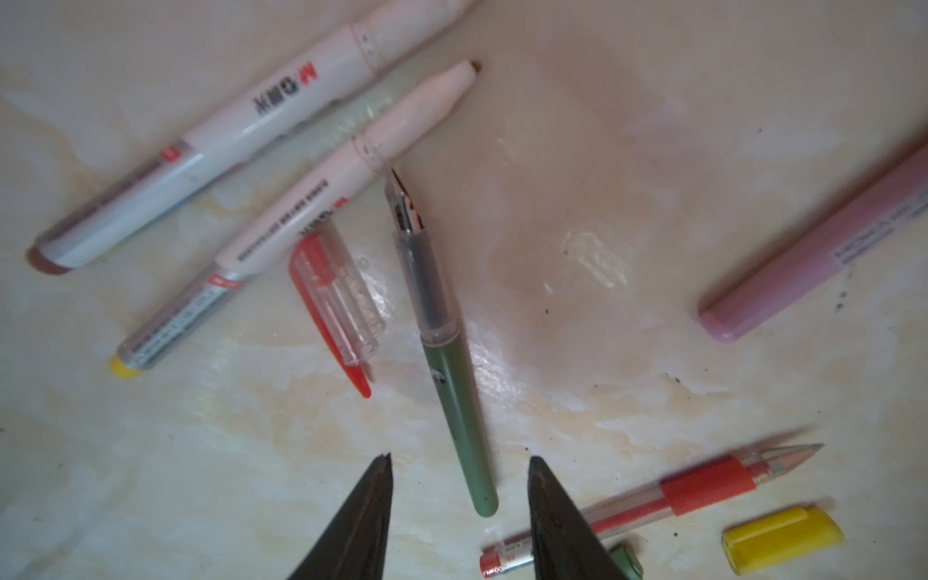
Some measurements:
Query: An arm moving in from the image's right side grabs the first object it reaches horizontally. Which is it, the yellow cap seen at x=783, y=539 or the red cap seen at x=336, y=301?
Result: the yellow cap
Query: If you spun the picture half a turn, which of the yellow cap seen at x=783, y=539 or the red cap seen at x=336, y=301 would sit lower in the frame?
Result: the red cap
Query: To crop this photo so the yellow cap seen at x=783, y=539 stays in but the red cap seen at x=336, y=301 is cut off, which side should I trim from, left or right?
Result: left
Query: With a gradient filter shading the lower part of the frame, which of the yellow cap seen at x=783, y=539 or the red cap seen at x=336, y=301 receives heavier shading?
Result: the yellow cap
